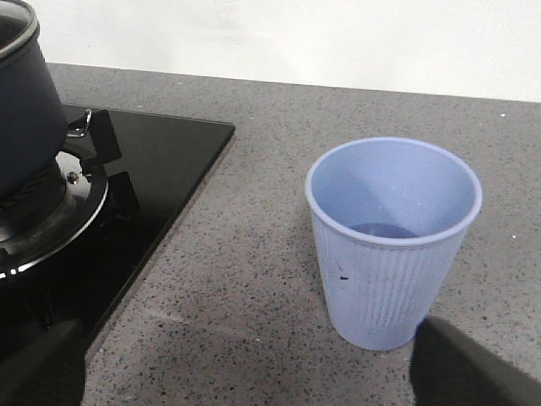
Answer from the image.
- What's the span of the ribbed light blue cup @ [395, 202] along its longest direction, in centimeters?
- About 11 cm, I think.
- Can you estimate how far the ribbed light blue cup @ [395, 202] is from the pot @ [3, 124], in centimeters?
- Somewhere around 25 cm.
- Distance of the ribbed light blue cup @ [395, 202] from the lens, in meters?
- Looks like 0.28 m.
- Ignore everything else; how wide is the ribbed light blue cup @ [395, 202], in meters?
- Best guess: 0.08 m.
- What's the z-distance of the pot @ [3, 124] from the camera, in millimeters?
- Around 302 mm.
